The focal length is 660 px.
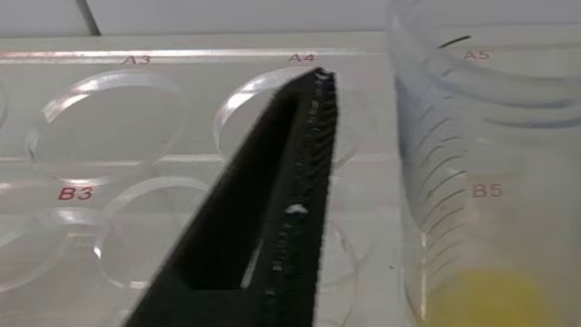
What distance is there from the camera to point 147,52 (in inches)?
10.69

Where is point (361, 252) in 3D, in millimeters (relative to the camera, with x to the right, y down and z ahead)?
(20, 24, 184)

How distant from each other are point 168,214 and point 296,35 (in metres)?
0.095

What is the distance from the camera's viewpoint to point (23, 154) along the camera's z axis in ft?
0.787

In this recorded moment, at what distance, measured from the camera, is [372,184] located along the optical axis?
7.98 inches

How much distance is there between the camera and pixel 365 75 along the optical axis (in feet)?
0.796

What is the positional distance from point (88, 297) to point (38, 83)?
4.30 inches

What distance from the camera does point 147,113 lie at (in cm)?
24.7

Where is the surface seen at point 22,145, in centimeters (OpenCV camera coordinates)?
(-8.8, -0.7, 24.4)

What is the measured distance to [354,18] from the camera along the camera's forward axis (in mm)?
261

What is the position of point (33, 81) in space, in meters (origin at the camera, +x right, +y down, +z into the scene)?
(-0.094, -0.031, 0.270)

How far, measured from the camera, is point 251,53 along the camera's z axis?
263 millimetres

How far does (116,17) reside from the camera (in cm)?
27.7

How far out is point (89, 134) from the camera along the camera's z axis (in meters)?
0.242
